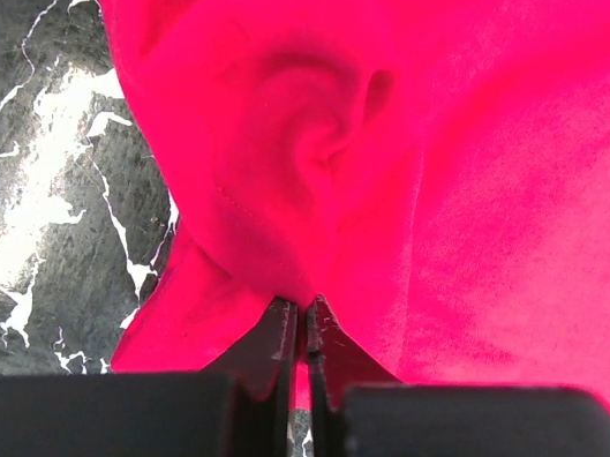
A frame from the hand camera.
Tell me how far into the scene the spot at pixel (130, 204) sits, measured from the camera. Report lengths in centimetres. Tell me briefly. Depth: 15.4 centimetres.
How far off is the spot at pixel (243, 241) from whoever took this picture, in centimetres? Tell me briefly. Close to 14.6 centimetres.
What depth would a depth sensor at the camera report for the spot at pixel (582, 362), in centimetres? Tell me briefly. That's 22.5 centimetres.
Need depth of the spot at pixel (319, 32) from the camera. Report lengths in centimetres. Tell me briefly. 14.0 centimetres.
